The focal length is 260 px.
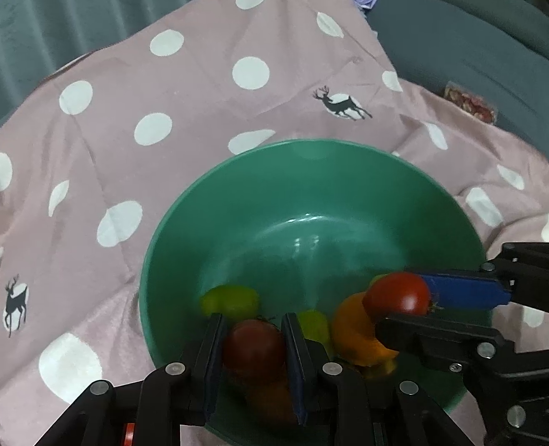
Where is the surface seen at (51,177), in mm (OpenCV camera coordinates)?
(-387, -97, 322)

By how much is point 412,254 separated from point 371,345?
0.340ft

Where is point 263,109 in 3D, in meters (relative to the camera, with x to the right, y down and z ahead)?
(-0.016, -0.196, 0.411)

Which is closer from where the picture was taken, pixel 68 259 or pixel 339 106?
pixel 68 259

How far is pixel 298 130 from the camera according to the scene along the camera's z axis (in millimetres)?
352

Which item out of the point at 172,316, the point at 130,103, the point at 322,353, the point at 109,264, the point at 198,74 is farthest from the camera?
the point at 198,74

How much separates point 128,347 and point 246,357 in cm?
12.2

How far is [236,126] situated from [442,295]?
35.8cm

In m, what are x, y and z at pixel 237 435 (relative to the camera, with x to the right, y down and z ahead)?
(-0.013, 0.085, 0.077)

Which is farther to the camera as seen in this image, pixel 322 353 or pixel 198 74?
pixel 198 74

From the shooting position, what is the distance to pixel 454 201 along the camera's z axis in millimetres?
143

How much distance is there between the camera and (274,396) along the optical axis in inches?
3.68

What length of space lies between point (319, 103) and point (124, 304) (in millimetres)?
422

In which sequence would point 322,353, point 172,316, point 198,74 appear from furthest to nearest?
point 198,74
point 172,316
point 322,353

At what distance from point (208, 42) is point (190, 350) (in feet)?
1.679

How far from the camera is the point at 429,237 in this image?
0.558ft

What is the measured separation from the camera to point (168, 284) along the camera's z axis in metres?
0.145

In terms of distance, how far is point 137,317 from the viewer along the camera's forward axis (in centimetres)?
16.0

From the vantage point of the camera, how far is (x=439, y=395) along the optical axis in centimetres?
8.4

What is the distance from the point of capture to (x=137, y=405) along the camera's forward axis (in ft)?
0.178

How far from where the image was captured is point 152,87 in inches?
15.00

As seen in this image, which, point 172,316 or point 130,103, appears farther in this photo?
point 130,103

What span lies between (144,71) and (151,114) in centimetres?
10.1
